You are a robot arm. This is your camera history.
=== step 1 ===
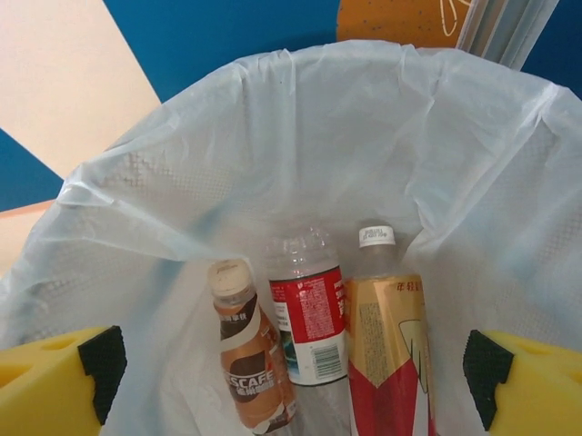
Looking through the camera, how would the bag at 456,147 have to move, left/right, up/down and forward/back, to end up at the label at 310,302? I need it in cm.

Left: 7.4 centimetres, down: 10.6 centimetres, forward: 9.4 centimetres

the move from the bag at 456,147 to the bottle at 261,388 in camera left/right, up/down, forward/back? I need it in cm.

Left: 11.3 centimetres, down: 17.8 centimetres, forward: 9.7 centimetres

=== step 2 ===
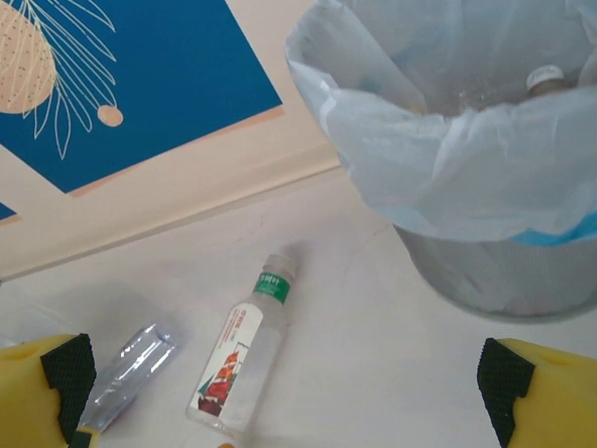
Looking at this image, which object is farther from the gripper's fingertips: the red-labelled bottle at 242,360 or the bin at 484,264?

The red-labelled bottle

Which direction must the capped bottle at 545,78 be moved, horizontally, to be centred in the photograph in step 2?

Left

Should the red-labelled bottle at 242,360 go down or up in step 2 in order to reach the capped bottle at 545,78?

Up

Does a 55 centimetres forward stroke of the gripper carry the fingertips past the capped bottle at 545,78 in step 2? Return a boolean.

True

